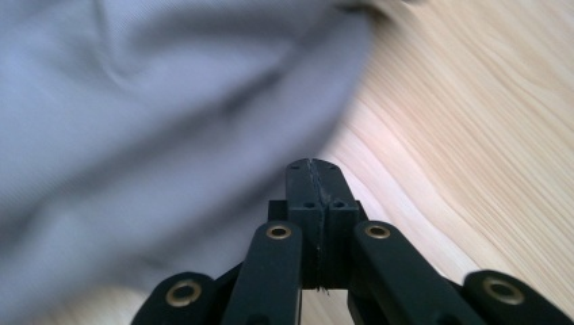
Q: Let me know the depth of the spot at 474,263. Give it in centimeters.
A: It's roughly 12 centimeters from the lens.
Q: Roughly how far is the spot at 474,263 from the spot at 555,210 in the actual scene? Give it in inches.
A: roughly 2 inches
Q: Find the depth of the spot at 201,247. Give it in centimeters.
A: Maybe 10 centimeters.
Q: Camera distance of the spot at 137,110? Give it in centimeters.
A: About 10 centimeters.
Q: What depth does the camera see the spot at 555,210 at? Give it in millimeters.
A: Approximately 137 millimeters.
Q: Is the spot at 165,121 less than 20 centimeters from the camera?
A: yes
